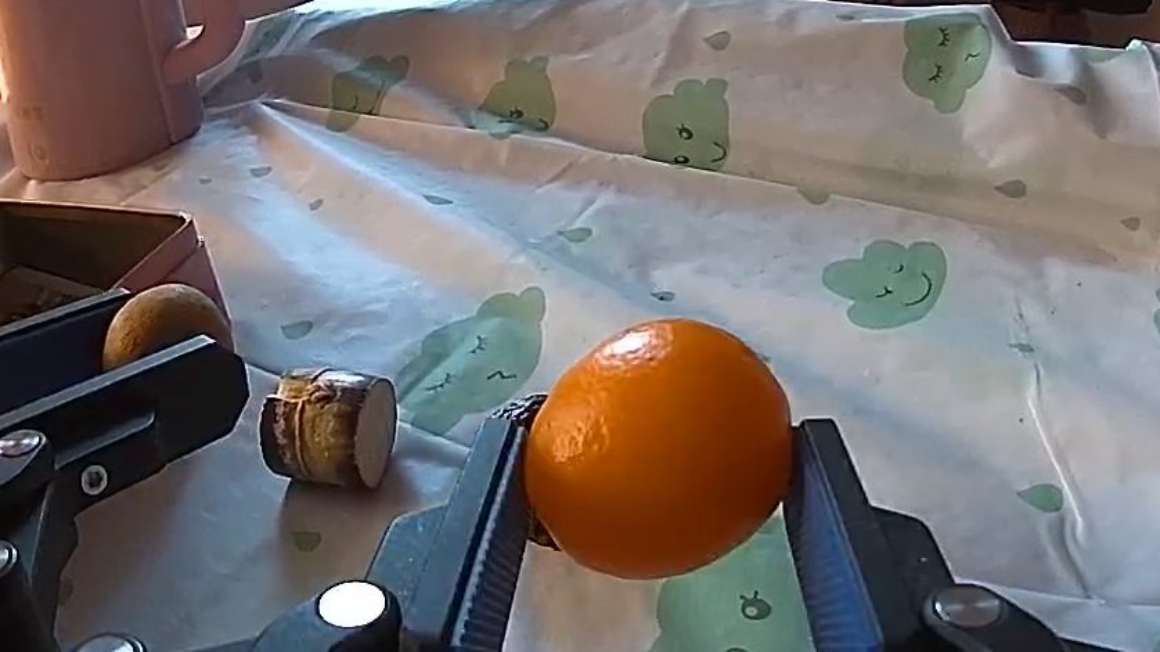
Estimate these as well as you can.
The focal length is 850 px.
(1) If this photo were rotated 180 degrees, which would then sit nearer the top edge, the orange @ 659,451 or the pink kettle?
Solution: the orange
(2) To shift a zoomed-in viewing window from the orange @ 659,451 over to the pink kettle, would the window move left or right?
Solution: left
(3) To set a block down between the orange @ 659,451 and the pink kettle in the image, which side of the pink kettle should it go on, left or right?
Solution: right
(4) Would the orange @ 659,451 need a longer hook than the pink kettle to pull it in to the camera?
Solution: no
(5) With y measured downward from the top of the image, whose center has the lower y number, the pink kettle or the orange @ 659,451?
Solution: the pink kettle
(6) With only the camera's flash as light, would the pink kettle receive more flash light than the orange @ 659,451?
Solution: no
